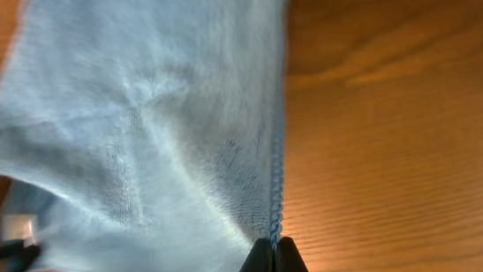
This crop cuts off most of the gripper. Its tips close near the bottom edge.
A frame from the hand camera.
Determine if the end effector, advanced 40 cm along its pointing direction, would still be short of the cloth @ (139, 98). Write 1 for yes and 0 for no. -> 0
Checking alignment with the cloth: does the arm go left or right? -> Left
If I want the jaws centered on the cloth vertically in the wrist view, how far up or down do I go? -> 1.7 cm up
